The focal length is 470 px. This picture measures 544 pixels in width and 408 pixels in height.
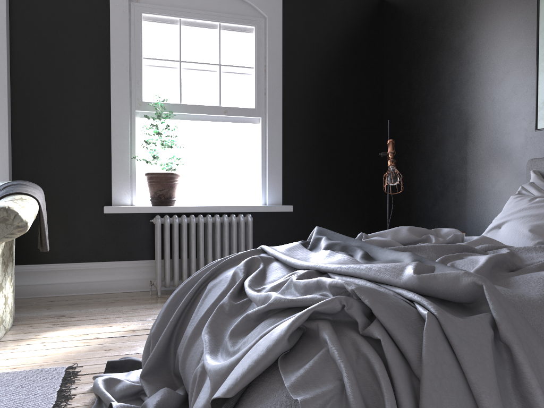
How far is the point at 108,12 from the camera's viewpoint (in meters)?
4.87

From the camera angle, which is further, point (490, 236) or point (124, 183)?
point (124, 183)

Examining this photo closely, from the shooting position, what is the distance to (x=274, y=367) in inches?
54.6

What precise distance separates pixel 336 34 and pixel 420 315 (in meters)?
4.99

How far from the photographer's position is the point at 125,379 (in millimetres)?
2445

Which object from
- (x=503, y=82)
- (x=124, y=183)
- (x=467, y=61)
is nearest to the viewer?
(x=503, y=82)

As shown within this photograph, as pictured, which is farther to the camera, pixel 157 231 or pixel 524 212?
pixel 157 231

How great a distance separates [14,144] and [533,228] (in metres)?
4.56

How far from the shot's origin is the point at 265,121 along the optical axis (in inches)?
210

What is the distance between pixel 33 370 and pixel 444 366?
7.89ft

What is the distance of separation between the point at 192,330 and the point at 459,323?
126 centimetres

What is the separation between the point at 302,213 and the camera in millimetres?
5610

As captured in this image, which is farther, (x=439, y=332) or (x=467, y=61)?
(x=467, y=61)

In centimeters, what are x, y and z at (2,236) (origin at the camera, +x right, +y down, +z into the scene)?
(-180, 15, 314)

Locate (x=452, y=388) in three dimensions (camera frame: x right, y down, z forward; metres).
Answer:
(0.45, 0.43, 1.17)

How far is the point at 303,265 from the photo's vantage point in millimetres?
2024

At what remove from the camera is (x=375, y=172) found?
5900mm

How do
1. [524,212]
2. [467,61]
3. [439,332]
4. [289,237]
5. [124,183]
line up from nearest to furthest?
[439,332] < [524,212] < [467,61] < [124,183] < [289,237]

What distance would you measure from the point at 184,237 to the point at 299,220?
1476mm

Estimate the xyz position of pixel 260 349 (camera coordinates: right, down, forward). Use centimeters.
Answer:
(-3, 40, 138)

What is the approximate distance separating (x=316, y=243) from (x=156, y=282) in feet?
8.61

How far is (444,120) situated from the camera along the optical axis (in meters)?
4.81

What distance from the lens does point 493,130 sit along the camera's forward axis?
4.19 m
